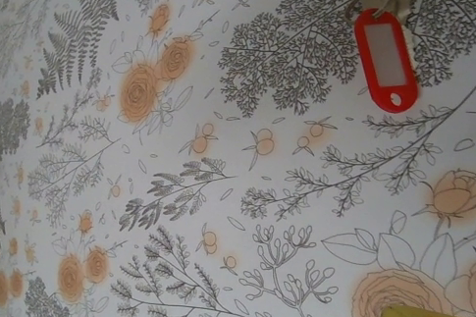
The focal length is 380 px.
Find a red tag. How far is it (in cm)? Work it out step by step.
Location: (390, 75)
Opposite edges: (371, 9), (400, 111)
Span in the image = sqrt((400 - 371)**2 + (111 - 9)**2) = 106 px
Real span ~ 4.9 cm
Depth = focal length * real span / span in the image = 380 * 4.9 / 106 = 17.6 cm
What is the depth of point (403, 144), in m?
0.169
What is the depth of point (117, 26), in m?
0.319
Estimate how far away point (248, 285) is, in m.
0.217
